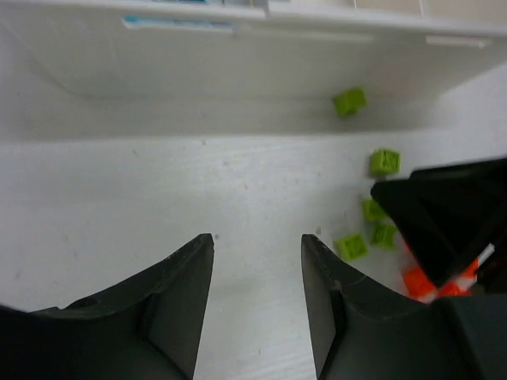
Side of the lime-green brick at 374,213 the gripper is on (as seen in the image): left
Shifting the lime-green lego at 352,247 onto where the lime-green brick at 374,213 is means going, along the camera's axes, 2 cm right, 2 cm up and 2 cm forward.
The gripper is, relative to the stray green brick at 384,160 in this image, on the left.
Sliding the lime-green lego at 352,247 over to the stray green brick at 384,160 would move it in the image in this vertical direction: up.
